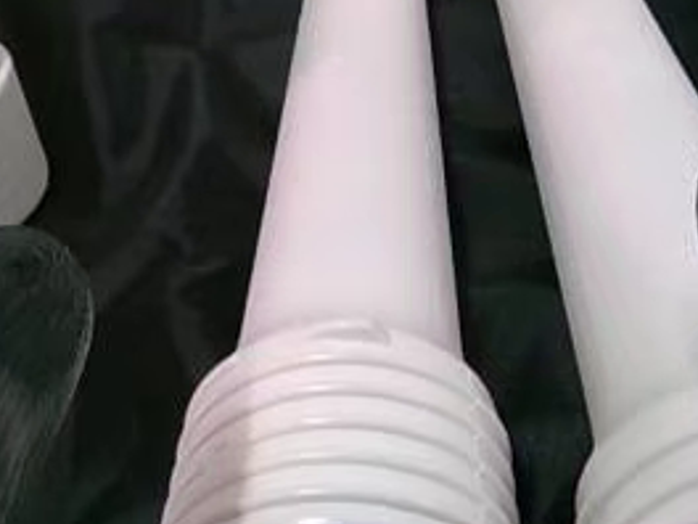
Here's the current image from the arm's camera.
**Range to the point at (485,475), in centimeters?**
about 12.3 centimeters

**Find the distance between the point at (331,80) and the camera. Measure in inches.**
about 7.4 inches

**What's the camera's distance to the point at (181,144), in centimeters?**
about 23.1 centimeters

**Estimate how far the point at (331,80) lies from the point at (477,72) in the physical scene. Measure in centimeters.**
about 5.3 centimeters

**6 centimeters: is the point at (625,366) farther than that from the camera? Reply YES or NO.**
YES

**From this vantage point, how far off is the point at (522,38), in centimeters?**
about 20.3 centimeters

